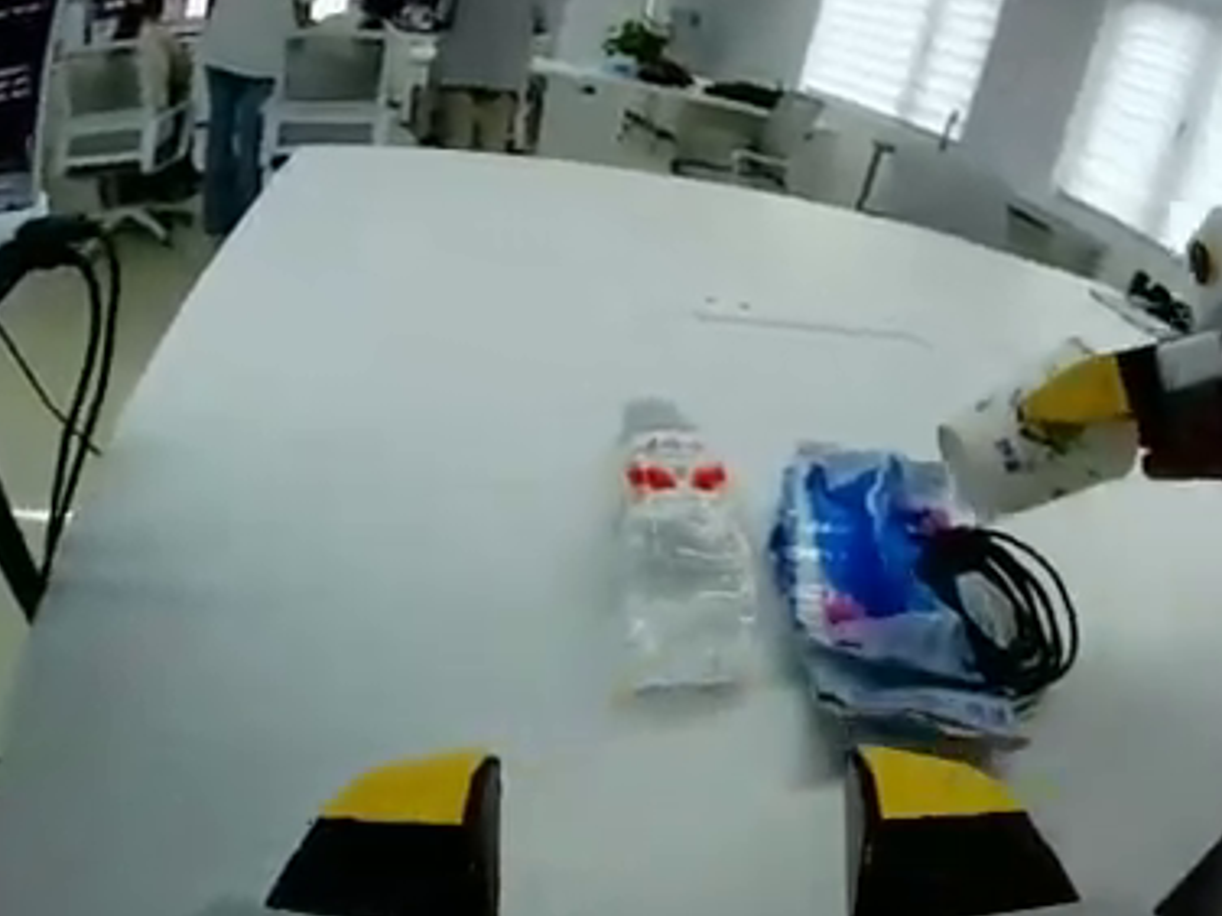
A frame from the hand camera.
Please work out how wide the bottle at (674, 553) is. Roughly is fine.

approx. 54mm

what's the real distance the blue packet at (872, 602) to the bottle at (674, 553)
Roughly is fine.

approx. 100mm

